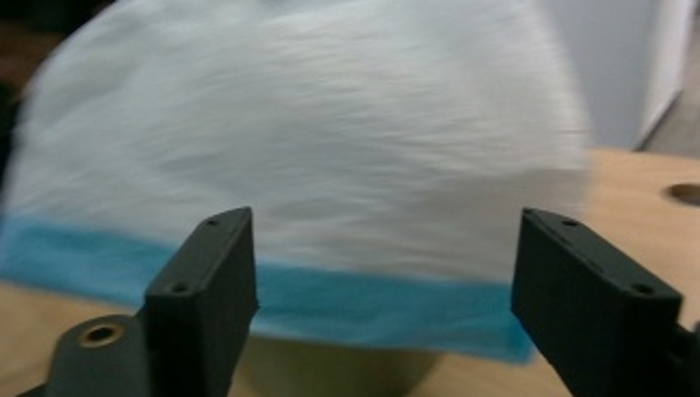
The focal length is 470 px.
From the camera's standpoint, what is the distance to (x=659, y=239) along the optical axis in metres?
0.397

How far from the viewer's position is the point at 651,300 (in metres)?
0.068

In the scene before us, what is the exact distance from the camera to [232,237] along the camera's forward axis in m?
0.087

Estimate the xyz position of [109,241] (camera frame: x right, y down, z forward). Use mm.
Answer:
(-90, 16, 174)

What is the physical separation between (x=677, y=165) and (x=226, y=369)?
0.568 meters

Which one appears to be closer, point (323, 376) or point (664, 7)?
point (323, 376)

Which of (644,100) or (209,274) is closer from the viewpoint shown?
(209,274)

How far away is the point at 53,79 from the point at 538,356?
30.8 centimetres

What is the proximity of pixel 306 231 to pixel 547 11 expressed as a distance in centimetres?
182.2

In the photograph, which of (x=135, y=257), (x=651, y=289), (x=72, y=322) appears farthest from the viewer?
(x=72, y=322)

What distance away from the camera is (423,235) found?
17.4cm

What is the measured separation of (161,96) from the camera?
182 mm

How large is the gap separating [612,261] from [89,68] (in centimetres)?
19.1

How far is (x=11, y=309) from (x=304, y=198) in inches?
16.61

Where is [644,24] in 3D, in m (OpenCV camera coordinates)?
(0.971, -0.571, 1.576)

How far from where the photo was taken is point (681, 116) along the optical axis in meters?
2.095

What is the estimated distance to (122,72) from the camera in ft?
0.609

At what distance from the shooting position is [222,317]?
78mm

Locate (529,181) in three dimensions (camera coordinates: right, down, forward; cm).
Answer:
(6.6, -0.6, 17.5)

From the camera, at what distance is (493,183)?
0.570 ft

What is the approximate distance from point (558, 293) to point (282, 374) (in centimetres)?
22.1

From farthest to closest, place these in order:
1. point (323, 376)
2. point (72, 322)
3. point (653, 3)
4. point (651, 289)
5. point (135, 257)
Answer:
1. point (653, 3)
2. point (72, 322)
3. point (323, 376)
4. point (135, 257)
5. point (651, 289)

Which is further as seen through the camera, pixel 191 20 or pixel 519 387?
pixel 519 387
